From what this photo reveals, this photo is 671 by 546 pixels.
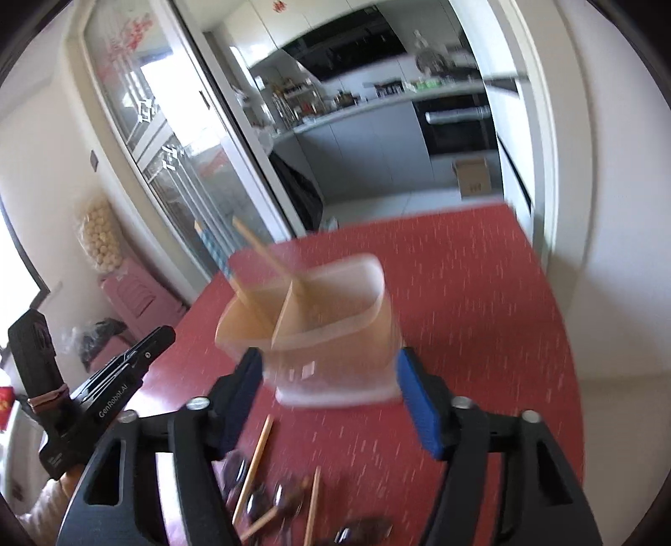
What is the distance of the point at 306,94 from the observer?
1.948m

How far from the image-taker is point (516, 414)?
169 millimetres

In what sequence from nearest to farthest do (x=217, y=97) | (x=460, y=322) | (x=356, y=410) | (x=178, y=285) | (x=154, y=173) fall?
(x=356, y=410) → (x=460, y=322) → (x=217, y=97) → (x=154, y=173) → (x=178, y=285)

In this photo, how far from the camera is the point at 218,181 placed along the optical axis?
0.728m

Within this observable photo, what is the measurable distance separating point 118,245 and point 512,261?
1680 mm

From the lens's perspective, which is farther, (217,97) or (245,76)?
(245,76)

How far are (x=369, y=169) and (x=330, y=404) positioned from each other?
195.2 cm

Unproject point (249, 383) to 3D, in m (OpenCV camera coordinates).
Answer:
(-0.033, 0.039, 0.098)

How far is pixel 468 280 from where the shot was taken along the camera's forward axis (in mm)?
318

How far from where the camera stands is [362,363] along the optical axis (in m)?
0.205

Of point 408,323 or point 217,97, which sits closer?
point 408,323

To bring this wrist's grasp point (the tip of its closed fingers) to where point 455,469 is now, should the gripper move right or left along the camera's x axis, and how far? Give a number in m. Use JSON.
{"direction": "right", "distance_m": 0.031}

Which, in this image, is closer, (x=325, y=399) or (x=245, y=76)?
(x=325, y=399)

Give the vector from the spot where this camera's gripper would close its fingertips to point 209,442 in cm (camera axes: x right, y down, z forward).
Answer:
(-3.7, 1.0, -6.8)

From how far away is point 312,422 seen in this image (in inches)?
10.15

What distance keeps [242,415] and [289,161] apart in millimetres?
2154

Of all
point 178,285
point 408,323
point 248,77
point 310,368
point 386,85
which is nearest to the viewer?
point 310,368

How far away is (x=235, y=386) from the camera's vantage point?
8.8cm

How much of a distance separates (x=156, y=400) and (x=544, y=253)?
0.784 m

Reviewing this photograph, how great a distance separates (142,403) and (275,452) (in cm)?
36.0

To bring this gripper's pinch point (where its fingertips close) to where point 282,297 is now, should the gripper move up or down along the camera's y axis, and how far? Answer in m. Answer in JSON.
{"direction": "up", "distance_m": 0.027}

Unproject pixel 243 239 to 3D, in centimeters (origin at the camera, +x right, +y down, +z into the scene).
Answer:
(-31.2, -17.5, 89.9)

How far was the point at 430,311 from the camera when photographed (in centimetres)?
31.0

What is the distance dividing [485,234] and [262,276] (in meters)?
0.458

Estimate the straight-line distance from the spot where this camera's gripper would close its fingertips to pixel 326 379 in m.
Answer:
0.110

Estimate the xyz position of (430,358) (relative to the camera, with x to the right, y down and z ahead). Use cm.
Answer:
(11.2, 7.9, 26.2)

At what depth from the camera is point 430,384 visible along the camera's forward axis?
0.282 ft
